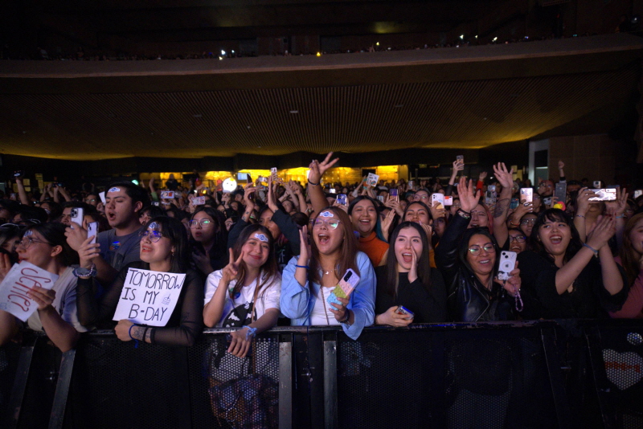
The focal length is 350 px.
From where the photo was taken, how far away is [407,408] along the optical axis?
1.70 metres

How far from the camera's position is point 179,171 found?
23953mm

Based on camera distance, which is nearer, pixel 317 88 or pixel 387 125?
pixel 317 88

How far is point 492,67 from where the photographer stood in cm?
1212

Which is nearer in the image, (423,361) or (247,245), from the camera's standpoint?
(423,361)

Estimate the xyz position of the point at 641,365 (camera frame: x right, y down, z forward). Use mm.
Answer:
(1573, 740, 1695)

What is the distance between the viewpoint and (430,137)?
18.9m

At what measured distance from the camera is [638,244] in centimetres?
224

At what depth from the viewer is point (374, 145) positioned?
2036 centimetres

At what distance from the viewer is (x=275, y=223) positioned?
126 inches

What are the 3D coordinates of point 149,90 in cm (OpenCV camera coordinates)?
(-676, -489, 1360)

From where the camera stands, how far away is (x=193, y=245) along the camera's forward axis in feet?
9.04

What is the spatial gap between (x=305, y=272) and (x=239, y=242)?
0.58 m

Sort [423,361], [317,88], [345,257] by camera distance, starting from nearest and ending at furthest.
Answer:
[423,361]
[345,257]
[317,88]

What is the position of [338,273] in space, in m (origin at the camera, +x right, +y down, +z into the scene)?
(0.10, 0.34, 2.00)

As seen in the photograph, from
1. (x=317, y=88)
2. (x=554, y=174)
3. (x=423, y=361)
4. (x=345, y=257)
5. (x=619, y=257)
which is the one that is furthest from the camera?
(x=554, y=174)

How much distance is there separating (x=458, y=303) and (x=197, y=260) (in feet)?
6.10

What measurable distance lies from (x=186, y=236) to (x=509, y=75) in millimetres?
13852

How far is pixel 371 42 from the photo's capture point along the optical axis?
22.1 m

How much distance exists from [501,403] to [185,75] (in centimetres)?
1413

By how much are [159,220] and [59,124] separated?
1879cm

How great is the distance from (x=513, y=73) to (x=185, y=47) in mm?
19619

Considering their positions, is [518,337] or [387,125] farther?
[387,125]
